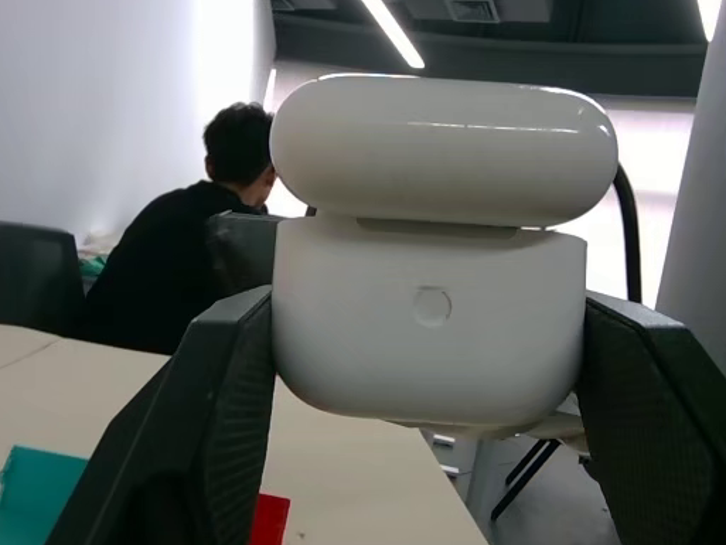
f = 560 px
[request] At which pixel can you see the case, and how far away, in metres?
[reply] <430, 300>, 0.09 meters
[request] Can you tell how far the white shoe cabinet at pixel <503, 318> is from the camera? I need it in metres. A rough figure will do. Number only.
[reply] white shoe cabinet not visible
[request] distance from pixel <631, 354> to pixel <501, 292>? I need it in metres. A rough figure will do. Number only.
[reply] 0.02
